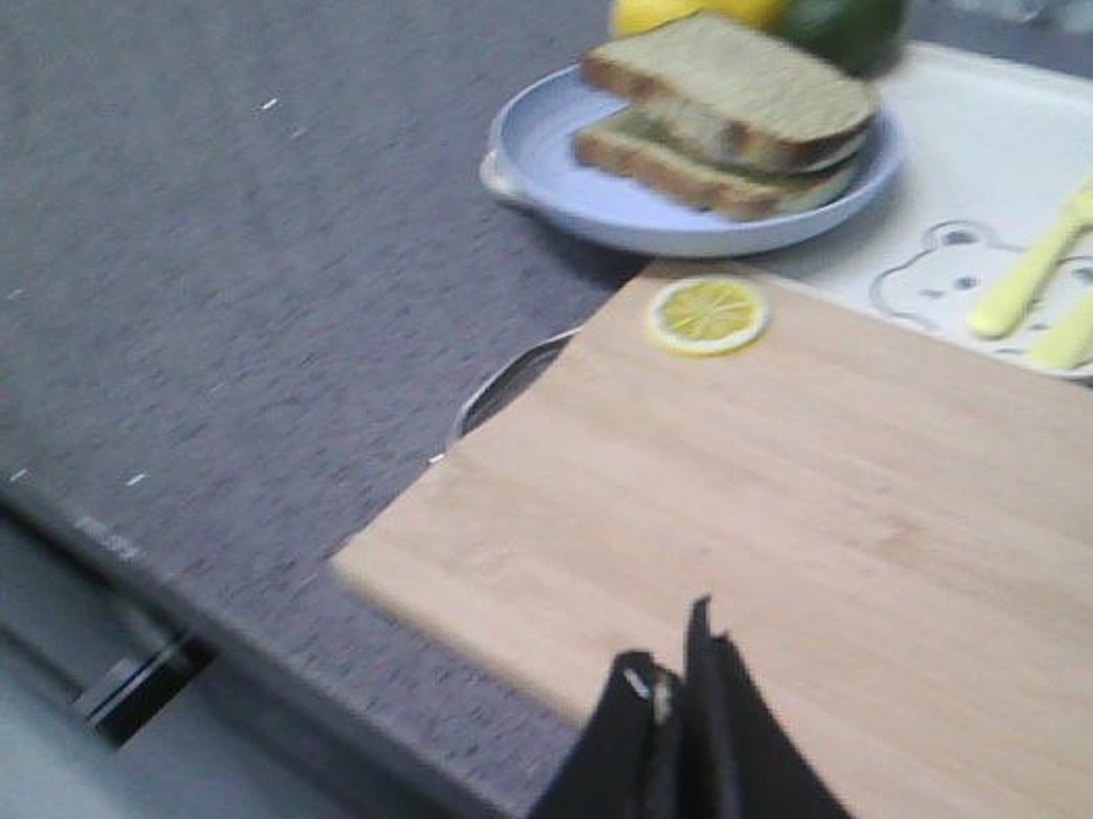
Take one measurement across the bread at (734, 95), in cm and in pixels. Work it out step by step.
Actual size: about 14.5 cm
Edges: (618, 37), (850, 154)
Apparent size = sqrt((850 - 618)^2 + (154 - 37)^2) = 260 px
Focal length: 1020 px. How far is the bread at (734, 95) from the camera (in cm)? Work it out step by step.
Depth = focal length * actual size / apparent size = 1020 * 14.5 / 260 = 56.9 cm
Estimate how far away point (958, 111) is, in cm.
64.8
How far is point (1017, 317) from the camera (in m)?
0.50
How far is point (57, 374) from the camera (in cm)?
51.7
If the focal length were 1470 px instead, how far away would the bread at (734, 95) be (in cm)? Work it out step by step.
Depth = focal length * actual size / apparent size = 1470 * 14.5 / 260 = 82.0 cm
